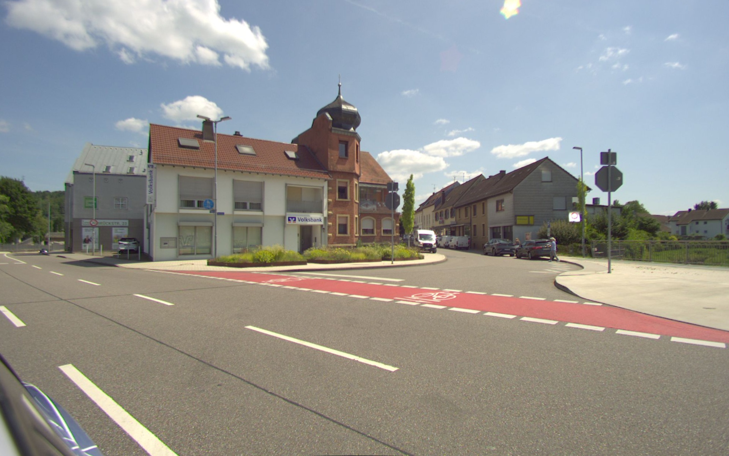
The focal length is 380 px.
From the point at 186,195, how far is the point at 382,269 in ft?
48.0

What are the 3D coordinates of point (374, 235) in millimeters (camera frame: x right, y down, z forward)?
(1406, 755, 34161)

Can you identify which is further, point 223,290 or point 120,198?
point 120,198

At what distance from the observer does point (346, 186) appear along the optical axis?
31.3 m

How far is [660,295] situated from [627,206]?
73.9m

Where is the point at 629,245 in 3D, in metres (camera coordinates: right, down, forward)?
(22.11, 1.50, 30.96)

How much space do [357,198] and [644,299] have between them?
86.6 ft

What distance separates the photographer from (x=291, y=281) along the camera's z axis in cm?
1290

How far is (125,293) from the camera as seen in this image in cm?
1034

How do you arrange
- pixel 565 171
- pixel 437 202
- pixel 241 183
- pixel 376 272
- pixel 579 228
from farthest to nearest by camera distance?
pixel 437 202
pixel 565 171
pixel 579 228
pixel 241 183
pixel 376 272

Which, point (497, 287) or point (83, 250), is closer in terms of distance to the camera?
point (497, 287)

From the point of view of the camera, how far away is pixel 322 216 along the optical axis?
30.0 metres

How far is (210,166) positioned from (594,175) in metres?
21.8

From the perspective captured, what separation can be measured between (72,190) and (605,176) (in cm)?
5834

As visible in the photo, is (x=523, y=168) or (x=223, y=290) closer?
(x=223, y=290)

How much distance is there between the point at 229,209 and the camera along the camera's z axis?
2603 centimetres

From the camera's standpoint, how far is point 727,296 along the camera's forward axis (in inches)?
305

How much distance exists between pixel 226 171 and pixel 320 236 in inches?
344

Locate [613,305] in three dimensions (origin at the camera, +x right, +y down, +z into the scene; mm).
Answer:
(4963, 1488, 7383)

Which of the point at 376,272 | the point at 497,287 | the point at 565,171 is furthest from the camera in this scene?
the point at 565,171

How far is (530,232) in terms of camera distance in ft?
130

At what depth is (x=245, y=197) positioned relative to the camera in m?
26.9

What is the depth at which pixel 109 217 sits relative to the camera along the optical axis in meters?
41.6
